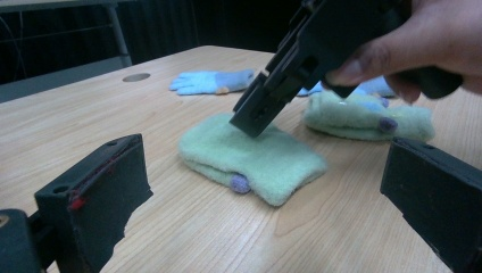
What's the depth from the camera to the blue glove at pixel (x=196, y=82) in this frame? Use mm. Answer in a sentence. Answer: Seen from the camera, the blue glove at pixel (x=196, y=82) lies at a depth of 379 millimetres.
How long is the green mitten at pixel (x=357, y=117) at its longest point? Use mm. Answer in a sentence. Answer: Lengthwise, the green mitten at pixel (x=357, y=117) comes in at around 117 millimetres.
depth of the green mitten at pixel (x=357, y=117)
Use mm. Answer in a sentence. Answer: In camera coordinates, the green mitten at pixel (x=357, y=117) has a depth of 228 millimetres.
